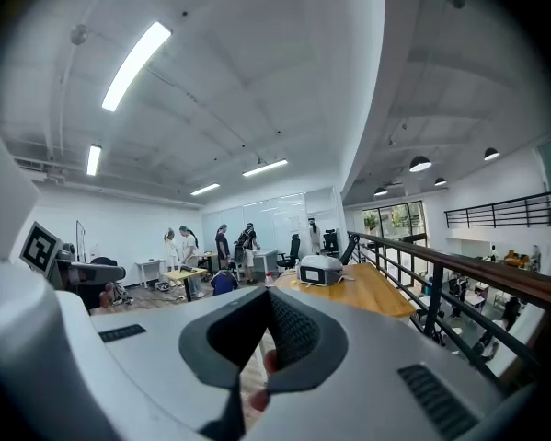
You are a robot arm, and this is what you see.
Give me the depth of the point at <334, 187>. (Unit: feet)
Approximately 12.5 ft.
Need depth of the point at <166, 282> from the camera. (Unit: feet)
Approximately 10.9 ft.
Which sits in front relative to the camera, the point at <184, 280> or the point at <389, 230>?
The point at <184, 280>.
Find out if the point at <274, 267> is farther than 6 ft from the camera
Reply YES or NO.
YES.
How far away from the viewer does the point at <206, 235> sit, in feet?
Approximately 18.2 ft.
